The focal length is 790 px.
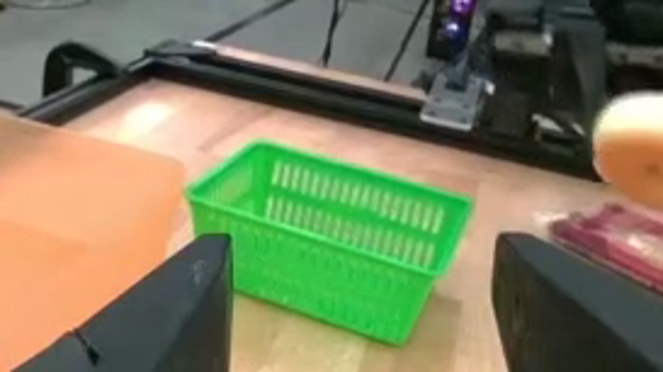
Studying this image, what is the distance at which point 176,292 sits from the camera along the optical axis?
8.5 cm

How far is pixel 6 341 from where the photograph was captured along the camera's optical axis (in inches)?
15.21

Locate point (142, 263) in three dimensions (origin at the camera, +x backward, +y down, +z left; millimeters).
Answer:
(-440, 43, 106)

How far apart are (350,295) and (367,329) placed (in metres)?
0.023

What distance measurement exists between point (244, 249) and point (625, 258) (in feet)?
0.920

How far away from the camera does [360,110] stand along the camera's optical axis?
77.7 centimetres

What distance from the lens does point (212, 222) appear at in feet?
1.442

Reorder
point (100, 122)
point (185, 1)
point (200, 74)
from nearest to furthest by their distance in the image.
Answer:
point (100, 122) → point (200, 74) → point (185, 1)

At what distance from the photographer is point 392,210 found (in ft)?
1.702

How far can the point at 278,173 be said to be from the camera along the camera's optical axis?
1.744 ft

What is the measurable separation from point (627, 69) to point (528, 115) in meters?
0.296

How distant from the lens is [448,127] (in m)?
0.756

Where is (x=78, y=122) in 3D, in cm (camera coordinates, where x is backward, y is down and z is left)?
(-66.4, -5.4, 21.7)

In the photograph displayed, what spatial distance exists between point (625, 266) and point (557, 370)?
50.7 centimetres

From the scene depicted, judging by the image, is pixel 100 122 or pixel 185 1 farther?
pixel 185 1

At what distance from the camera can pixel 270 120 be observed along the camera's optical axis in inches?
29.25

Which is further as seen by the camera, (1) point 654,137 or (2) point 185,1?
(2) point 185,1

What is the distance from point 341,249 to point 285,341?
0.059 metres

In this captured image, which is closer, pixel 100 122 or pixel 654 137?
pixel 654 137

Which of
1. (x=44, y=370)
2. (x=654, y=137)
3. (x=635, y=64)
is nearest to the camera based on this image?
(x=44, y=370)

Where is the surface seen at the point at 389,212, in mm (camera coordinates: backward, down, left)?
(-520, 17, -37)

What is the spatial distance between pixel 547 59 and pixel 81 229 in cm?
30.0

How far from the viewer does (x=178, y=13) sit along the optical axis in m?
4.596
